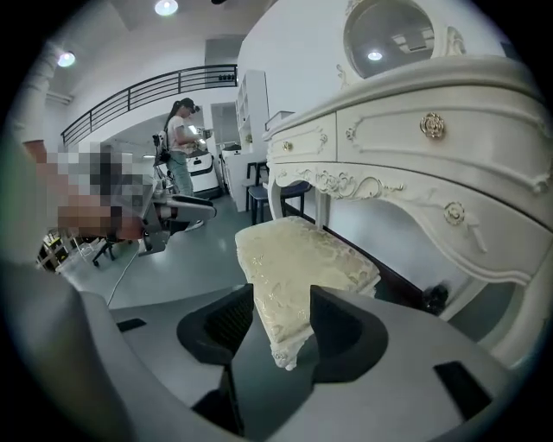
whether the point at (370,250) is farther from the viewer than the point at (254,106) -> No.
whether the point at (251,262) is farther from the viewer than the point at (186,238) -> No.
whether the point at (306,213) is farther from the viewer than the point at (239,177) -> No.
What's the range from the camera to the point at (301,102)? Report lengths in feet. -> 2.8 ft.
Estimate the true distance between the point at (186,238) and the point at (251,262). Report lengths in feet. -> 4.9 ft.
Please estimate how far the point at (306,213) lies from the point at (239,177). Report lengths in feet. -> 3.3 ft.
